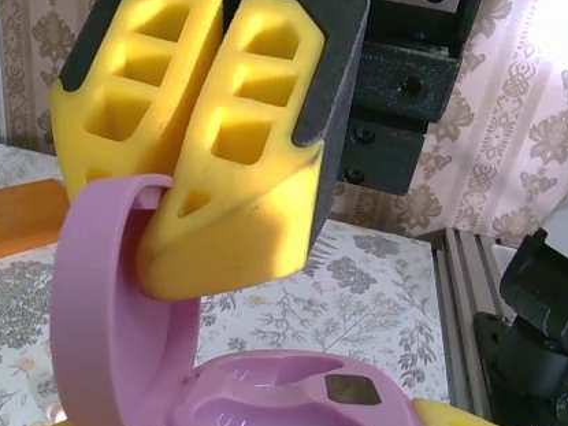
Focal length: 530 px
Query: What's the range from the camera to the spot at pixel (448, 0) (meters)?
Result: 0.132 m
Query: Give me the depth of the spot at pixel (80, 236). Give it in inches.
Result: 2.5 in
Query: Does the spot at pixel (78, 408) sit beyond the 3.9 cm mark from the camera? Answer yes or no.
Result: yes
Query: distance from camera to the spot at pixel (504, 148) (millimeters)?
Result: 720 mm
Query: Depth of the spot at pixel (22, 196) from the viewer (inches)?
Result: 24.6 in
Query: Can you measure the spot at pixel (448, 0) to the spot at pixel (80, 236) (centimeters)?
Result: 10.8 cm
